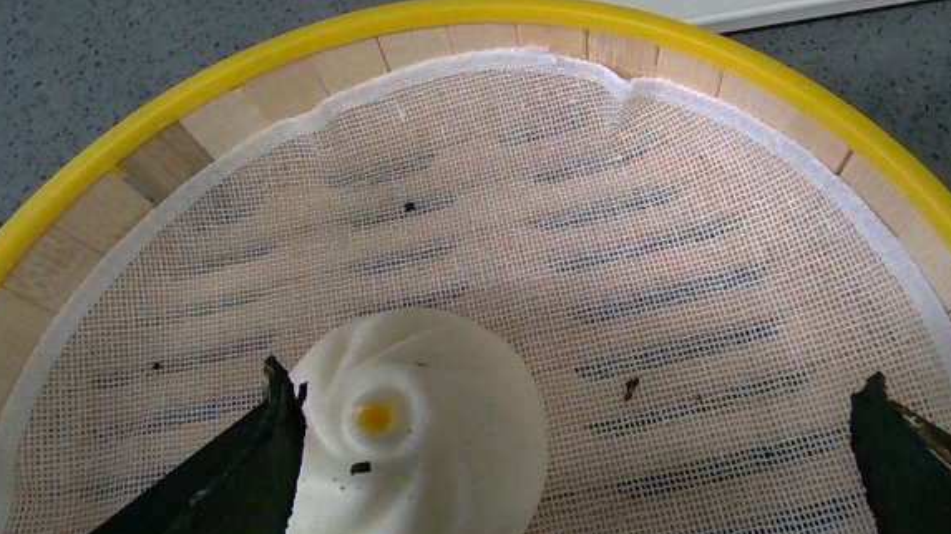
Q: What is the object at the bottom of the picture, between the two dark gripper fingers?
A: It is a rounded, cream-white object with swirled ridges and a yellow dot at its centre, resembling a steamed bun.
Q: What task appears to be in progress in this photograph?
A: The gripper appears to be picking up or setting down an item in the round container.
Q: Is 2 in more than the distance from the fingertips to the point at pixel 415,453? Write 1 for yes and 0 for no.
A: 1
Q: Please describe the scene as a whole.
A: A round, cloth-lined basket with a light wooden inner wall and a yellow rim rests on a speckled grey surface. A pale, swirled object with a yellow centre sits on the mesh cloth between two dark gripper fingers. Several small dark specks are scattered on the cloth and on the object.
